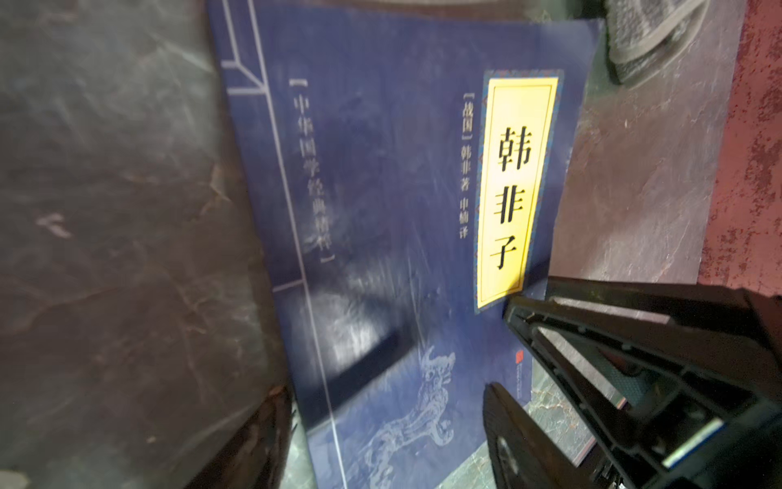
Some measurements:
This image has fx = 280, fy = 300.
Are my fingertips within 35 millimetres of the cover at (381, 190)?
Answer:
No
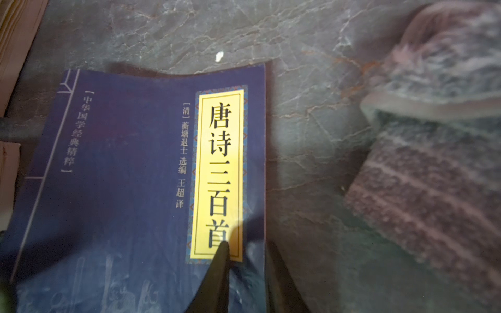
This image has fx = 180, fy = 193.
Are my fingertips within 40 millimetres of the Tang poetry book at (122, 176)?
Answer:
No
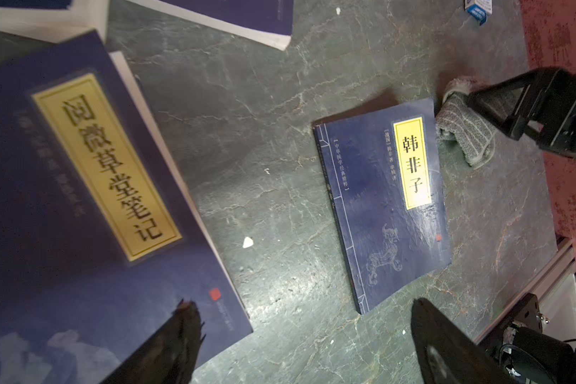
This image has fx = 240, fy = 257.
Are my fingertips within 700 millimetres of the crumpled grey striped terry cloth at (462, 131)?
Answer:
Yes
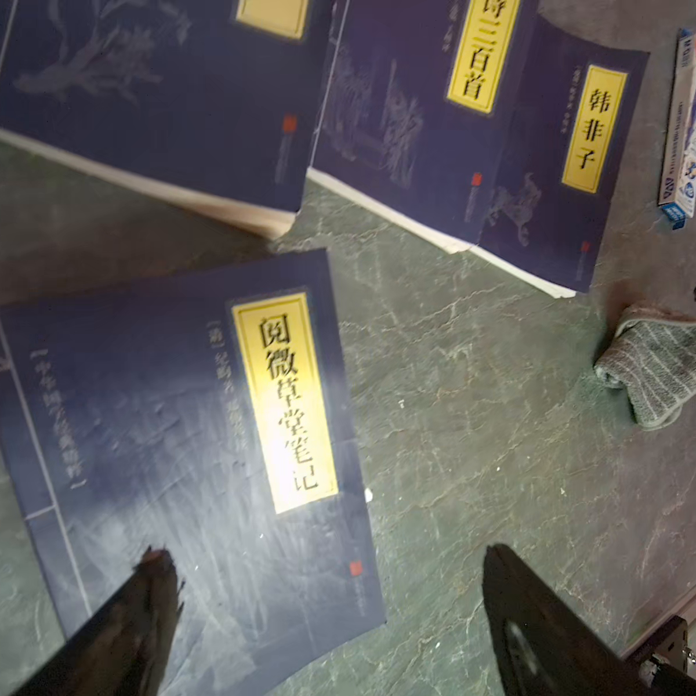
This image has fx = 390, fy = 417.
Are my fingertips within 800 millimetres of the grey cloth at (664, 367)?
Answer:
Yes
